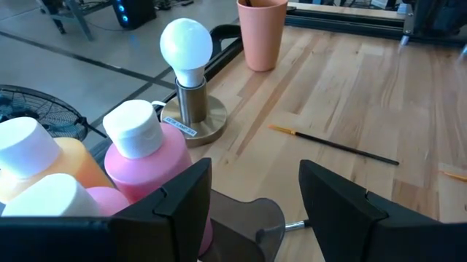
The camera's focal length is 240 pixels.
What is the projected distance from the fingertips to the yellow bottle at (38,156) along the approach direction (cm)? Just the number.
1.7
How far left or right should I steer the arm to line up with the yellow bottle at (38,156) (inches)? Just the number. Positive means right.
-4.6
